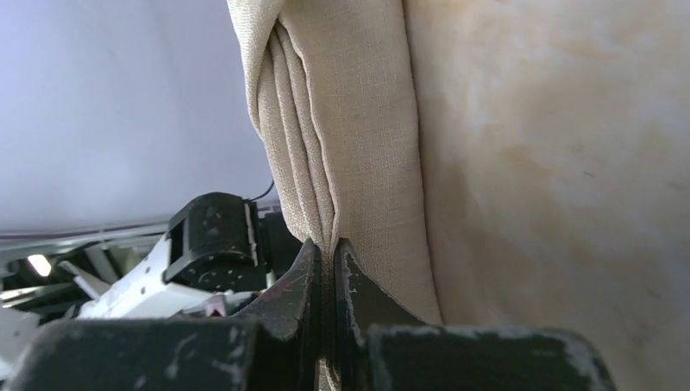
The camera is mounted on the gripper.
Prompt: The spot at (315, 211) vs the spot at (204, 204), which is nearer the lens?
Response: The spot at (315, 211)

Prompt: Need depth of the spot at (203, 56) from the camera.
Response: 21.0 inches

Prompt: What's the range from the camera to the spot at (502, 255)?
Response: 4.8 inches

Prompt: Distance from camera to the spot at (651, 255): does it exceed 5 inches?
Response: No

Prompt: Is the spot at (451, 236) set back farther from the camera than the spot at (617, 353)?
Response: Yes

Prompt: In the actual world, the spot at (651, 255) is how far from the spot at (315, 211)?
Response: 3.9 inches

